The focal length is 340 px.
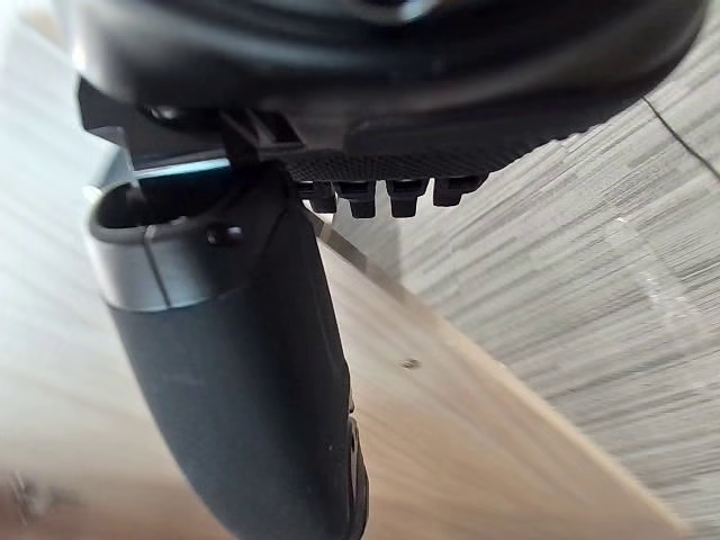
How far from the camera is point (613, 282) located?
73.7 cm

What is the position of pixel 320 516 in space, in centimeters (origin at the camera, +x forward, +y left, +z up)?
(6.8, 0.9, -4.8)

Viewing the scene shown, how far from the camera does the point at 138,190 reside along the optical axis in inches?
2.02

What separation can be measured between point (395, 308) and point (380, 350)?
0.03 m

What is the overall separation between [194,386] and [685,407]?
765mm

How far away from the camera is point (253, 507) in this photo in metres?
0.06

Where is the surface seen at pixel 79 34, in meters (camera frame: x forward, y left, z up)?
(0.041, 0.036, 0.030)

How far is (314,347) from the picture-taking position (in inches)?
2.40

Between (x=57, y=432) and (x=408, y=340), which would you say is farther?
(x=57, y=432)

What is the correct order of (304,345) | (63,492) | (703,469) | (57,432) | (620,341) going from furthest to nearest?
(620,341) → (703,469) → (63,492) → (57,432) → (304,345)

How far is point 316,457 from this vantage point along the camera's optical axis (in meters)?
0.06

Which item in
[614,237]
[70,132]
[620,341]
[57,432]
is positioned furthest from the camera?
[614,237]

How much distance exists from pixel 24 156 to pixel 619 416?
81.0 cm

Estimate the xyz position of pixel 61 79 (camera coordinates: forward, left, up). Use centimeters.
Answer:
(10.2, 9.5, 6.1)

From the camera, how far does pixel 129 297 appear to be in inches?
1.77

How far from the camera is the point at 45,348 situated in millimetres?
181

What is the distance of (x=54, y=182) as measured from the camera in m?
0.12

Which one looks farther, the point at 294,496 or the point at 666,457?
the point at 666,457

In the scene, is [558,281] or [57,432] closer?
[57,432]

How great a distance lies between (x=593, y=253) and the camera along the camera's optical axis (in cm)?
80.5

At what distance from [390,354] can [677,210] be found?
2.798 ft

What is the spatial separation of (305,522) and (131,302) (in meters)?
0.05

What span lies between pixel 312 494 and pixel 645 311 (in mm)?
821
